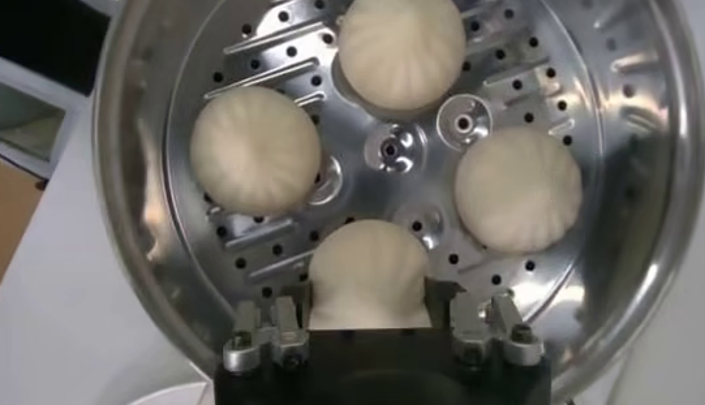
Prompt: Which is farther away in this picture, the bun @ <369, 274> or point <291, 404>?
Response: the bun @ <369, 274>

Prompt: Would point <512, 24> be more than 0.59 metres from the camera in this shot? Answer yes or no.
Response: no

